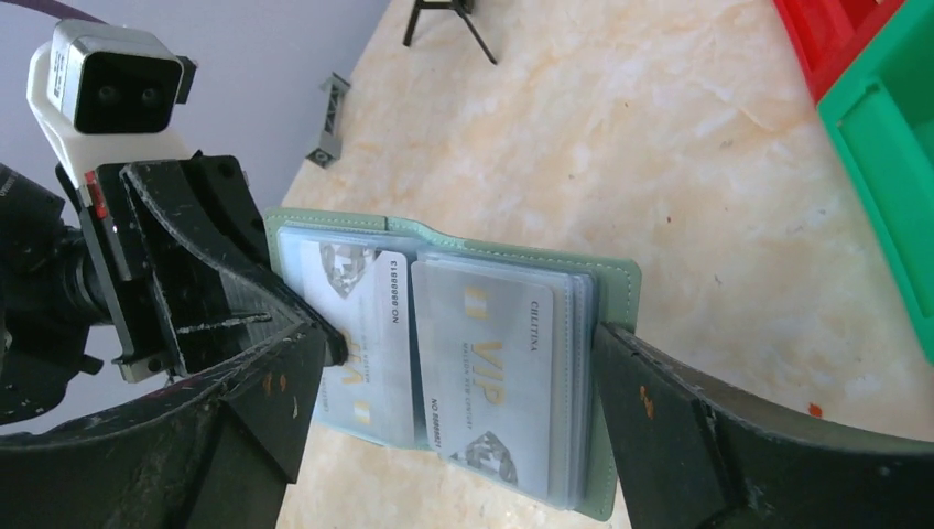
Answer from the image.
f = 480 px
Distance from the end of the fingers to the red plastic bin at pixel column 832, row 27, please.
Roughly 22.2 cm.
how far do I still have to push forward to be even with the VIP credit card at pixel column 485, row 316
It's 1.0 cm.
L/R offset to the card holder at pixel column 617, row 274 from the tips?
4.8 cm right.
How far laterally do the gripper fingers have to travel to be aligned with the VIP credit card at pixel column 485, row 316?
About 1.0 cm right.
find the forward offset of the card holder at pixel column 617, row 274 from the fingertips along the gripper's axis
0.7 cm or so.
